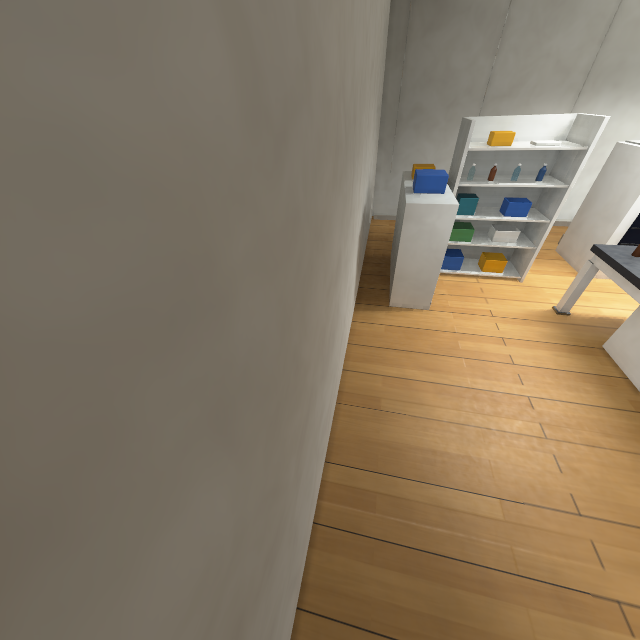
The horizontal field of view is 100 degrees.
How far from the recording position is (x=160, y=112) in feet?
0.87

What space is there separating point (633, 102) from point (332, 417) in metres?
6.76

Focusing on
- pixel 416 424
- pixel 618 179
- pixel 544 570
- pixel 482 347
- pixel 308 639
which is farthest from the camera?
pixel 618 179

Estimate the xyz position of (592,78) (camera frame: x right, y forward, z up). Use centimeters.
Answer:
(425.2, 413.6, 376.8)

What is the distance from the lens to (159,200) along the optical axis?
0.27 metres

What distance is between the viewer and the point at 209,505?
17.24 inches

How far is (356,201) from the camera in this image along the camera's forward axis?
2.28 m

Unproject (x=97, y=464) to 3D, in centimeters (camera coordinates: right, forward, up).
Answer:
(-20.1, 23.9, -13.0)

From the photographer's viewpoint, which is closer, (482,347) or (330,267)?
(330,267)

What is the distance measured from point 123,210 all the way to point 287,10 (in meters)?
0.60

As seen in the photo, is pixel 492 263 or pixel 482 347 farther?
pixel 492 263

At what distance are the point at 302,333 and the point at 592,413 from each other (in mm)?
2826

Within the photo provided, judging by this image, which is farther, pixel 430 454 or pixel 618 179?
pixel 618 179

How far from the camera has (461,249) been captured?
13.850 feet

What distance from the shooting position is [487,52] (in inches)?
165.18

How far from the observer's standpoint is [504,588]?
4.869 feet

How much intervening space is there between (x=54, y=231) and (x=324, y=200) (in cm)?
96.6

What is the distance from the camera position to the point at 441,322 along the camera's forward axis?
321.8cm

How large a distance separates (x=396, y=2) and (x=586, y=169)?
14.189ft

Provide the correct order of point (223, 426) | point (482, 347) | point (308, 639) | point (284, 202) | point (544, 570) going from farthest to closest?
point (482, 347) → point (544, 570) → point (308, 639) → point (284, 202) → point (223, 426)

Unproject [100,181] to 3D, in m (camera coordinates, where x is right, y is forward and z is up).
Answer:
(-0.179, 0.216, 0.113)

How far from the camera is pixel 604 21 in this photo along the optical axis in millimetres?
3778

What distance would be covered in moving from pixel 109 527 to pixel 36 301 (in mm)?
228
